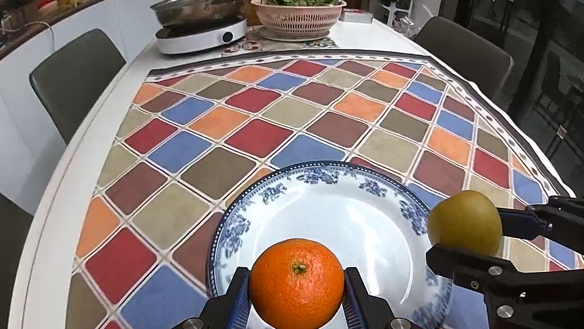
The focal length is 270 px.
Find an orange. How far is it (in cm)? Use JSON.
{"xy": [295, 287], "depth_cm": 9.3}
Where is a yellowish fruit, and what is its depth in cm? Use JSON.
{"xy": [465, 221], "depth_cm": 12.6}
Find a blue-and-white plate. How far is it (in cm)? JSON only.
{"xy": [371, 221], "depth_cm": 25.8}
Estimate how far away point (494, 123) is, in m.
0.407
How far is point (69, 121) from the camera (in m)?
0.490
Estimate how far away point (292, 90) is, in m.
0.425
